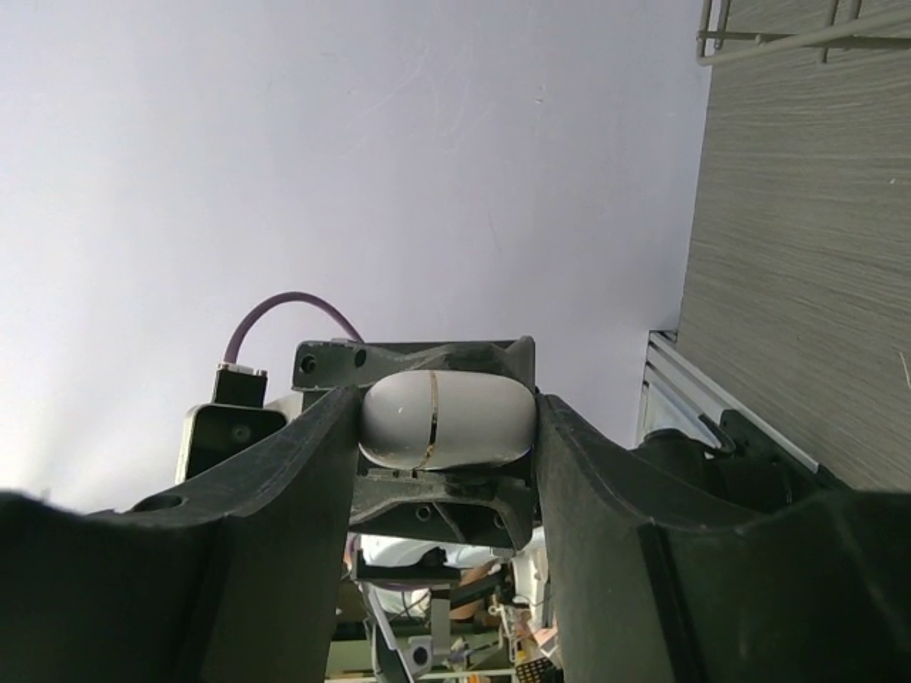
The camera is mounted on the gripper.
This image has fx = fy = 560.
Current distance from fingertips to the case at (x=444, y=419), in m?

Approximately 0.019 meters.

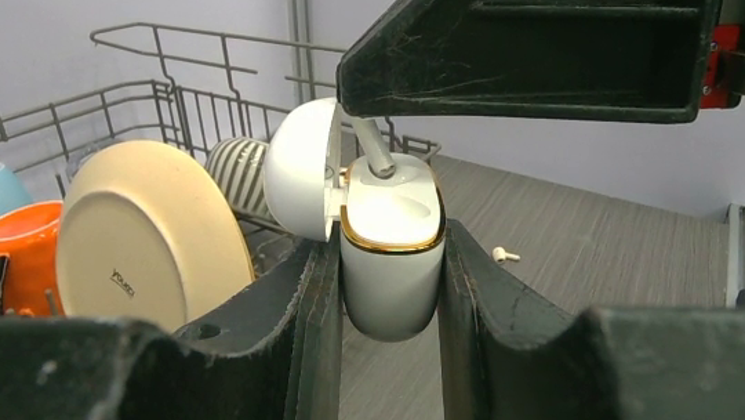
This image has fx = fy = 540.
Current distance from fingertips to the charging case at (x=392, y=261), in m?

Approximately 0.042 meters.

